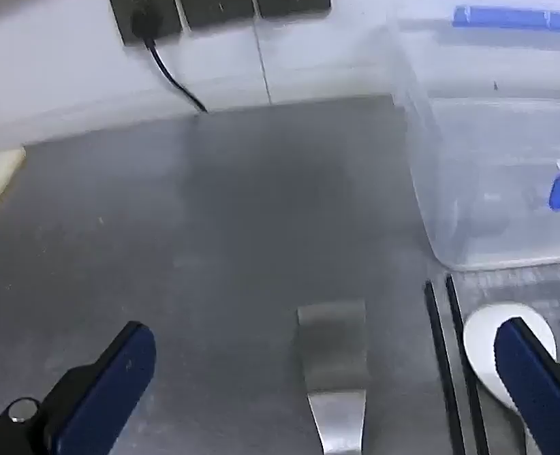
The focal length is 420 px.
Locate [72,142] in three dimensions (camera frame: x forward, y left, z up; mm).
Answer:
(537, 297, 116)

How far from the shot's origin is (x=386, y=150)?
1.413 feet

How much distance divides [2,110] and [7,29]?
0.150 m

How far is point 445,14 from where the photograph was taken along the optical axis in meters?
0.397

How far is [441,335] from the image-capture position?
0.284 meters

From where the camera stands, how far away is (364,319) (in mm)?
291

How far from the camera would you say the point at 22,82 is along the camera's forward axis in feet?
1.728

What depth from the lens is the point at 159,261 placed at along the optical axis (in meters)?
0.373

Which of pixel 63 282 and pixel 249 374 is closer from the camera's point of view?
pixel 249 374

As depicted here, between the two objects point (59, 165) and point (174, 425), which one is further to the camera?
point (59, 165)

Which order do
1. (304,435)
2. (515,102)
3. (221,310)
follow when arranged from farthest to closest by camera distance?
(515,102) > (221,310) > (304,435)

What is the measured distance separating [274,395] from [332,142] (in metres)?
0.278

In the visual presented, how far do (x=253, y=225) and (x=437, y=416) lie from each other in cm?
22.9

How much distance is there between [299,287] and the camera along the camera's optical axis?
0.335m

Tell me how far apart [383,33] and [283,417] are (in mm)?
398

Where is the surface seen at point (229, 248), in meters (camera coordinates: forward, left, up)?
(0.371, 0.045, -0.019)

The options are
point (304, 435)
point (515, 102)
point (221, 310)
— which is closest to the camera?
point (304, 435)

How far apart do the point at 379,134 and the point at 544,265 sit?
0.229 meters

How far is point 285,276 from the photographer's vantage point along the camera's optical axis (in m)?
0.344

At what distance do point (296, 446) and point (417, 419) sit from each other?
82mm

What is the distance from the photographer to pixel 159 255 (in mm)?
379

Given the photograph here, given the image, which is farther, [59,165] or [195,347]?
[59,165]

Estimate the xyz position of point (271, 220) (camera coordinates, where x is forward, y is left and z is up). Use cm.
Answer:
(38.8, 0.8, 0.7)
